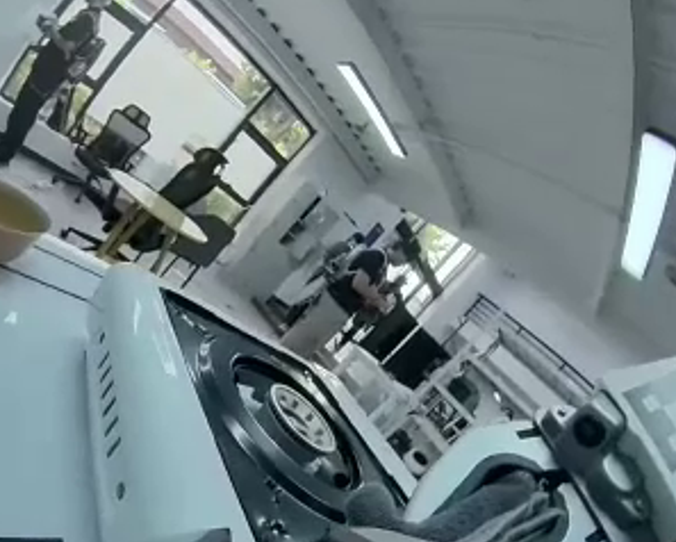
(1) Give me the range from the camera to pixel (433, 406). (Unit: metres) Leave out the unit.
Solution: 3.58
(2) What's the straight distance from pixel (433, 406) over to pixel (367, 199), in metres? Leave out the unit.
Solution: 3.90
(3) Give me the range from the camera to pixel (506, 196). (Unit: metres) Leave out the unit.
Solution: 3.81
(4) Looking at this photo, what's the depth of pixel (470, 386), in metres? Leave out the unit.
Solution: 3.52
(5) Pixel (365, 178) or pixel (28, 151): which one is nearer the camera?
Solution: pixel (28, 151)
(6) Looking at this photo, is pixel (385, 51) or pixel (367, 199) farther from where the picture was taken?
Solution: pixel (367, 199)
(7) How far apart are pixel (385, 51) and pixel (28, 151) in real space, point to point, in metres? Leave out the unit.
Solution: 3.81
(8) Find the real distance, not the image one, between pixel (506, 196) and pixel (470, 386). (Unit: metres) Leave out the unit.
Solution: 2.09
